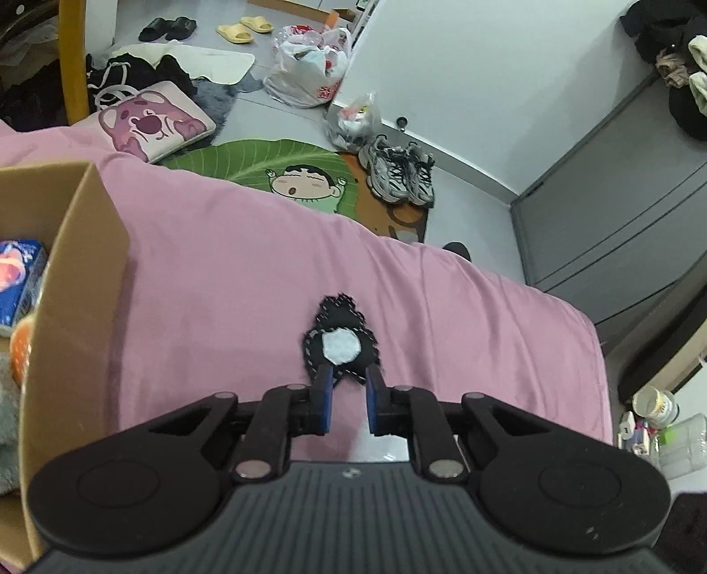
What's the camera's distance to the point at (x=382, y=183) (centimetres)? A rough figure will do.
97

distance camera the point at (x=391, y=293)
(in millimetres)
280

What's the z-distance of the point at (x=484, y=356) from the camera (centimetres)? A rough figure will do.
29

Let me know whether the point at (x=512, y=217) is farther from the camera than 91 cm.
Yes

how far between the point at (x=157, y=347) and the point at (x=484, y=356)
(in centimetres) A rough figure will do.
27

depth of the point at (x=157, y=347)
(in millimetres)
195

